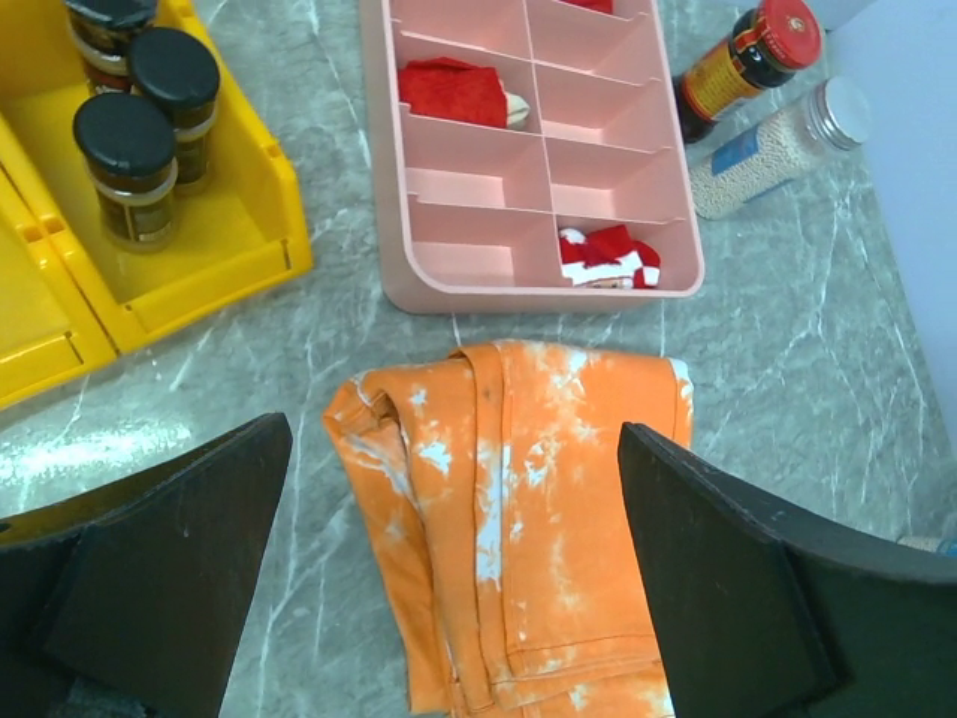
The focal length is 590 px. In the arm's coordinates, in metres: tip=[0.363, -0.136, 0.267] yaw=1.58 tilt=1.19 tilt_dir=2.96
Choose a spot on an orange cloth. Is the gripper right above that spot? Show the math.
Orange cloth: pixel (480, 455)
Going straight down, the gripper lands at: (298, 483)
Error right in the image ≈ 0.105 m
Error up in the image ≈ 0.019 m
Image right, in the arm's axes = (cos(yaw), sin(yaw)) = (cos(1.58), sin(1.58)) = (-0.009, 1.000)
Image up, in the arm's axes = (-sin(yaw), cos(yaw)) = (-1.000, -0.009)
Move = error right × image right + error up × image up = 0.105 × (-0.009, 1.000) + 0.019 × (-1.000, -0.009) = (-0.020, 0.105) m
Goal = tip + move = (0.363, -0.136) + (-0.020, 0.105) = (0.343, -0.031) m
Length of the move = √((-0.020)² + 0.105²) = 0.107 m
Lined up (within 0.02 m)? 0.107 ≥ 0.02, so no
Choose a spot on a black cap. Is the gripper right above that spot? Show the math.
Black cap: pixel (124, 135)
Going straight down, the gripper lands at: (298, 483)
Error right in the image ≈ -0.107 m
Error up in the image ≈ 0.145 m
Image right, in the arm's axes = (cos(yaw), sin(yaw)) = (cos(1.58), sin(1.58)) = (-0.009, 1.000)
Image up, in the arm's axes = (-sin(yaw), cos(yaw)) = (-1.000, -0.009)
Move = error right × image right + error up × image up = -0.107 × (-0.009, 1.000) + 0.145 × (-1.000, -0.009) = (-0.144, -0.108) m
Goal = tip + move = (0.363, -0.136) + (-0.144, -0.108) = (0.219, -0.244) m
Length of the move = √((-0.144)² + (-0.108)²) = 0.180 m
Lined up (within 0.02 m)? 0.180 ≥ 0.02, so no
